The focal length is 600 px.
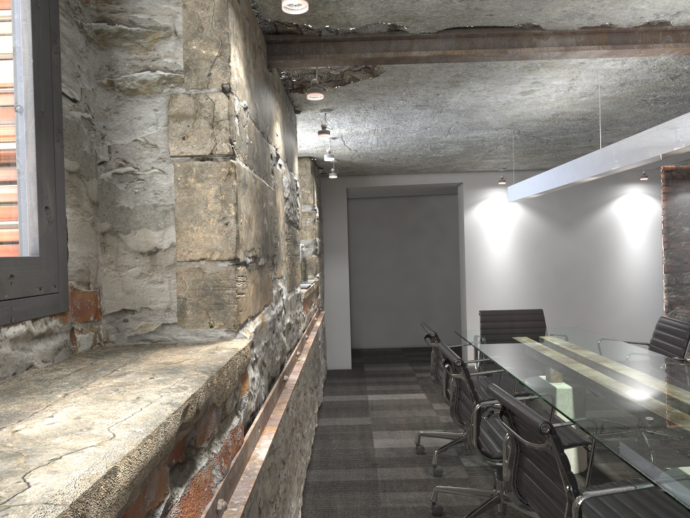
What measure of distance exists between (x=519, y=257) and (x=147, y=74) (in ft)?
18.4

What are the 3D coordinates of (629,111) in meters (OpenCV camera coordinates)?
(1.82, -0.94, 3.83)

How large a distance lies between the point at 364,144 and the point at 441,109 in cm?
116

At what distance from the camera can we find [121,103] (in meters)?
1.58

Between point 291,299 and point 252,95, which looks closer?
point 252,95

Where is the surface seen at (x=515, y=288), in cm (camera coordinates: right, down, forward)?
(189, 32, 661)

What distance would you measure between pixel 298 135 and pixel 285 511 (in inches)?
106

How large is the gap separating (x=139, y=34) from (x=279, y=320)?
120 cm

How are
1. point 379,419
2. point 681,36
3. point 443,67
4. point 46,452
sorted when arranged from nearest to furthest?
point 46,452 → point 681,36 → point 443,67 → point 379,419

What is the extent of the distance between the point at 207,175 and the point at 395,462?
265cm

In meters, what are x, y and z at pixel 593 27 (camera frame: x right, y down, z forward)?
(0.97, -0.91, 2.34)

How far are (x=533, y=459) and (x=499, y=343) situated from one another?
1822 millimetres

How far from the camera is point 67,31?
1461 millimetres

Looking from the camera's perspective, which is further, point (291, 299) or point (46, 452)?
point (291, 299)

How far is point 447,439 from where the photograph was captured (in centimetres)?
409

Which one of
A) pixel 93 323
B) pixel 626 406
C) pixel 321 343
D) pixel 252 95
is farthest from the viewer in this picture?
pixel 321 343

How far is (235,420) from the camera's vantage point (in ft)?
4.63

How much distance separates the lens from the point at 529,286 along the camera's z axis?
21.7 ft

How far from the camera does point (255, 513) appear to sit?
5.60ft

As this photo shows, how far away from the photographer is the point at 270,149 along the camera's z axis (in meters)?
2.40

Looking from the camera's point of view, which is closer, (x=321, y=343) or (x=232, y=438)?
(x=232, y=438)

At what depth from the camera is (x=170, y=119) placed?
61.3 inches

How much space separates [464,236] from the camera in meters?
6.61
